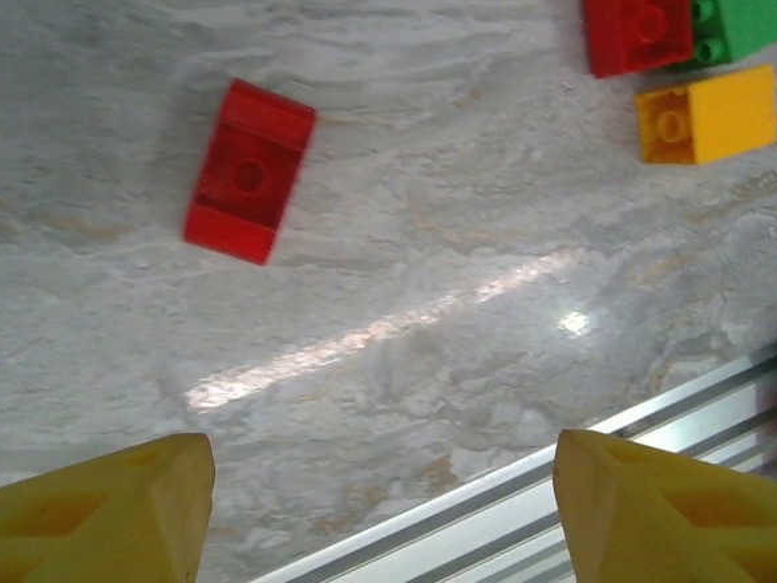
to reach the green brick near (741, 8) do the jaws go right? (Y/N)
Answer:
Y
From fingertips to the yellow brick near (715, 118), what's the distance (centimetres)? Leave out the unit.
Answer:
19.6
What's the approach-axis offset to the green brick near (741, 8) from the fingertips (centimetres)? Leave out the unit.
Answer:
15.1
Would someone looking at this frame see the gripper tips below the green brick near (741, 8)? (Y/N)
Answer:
Y
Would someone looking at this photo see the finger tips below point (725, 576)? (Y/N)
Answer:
N
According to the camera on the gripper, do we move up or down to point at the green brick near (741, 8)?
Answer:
up
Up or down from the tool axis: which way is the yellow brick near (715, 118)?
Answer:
up
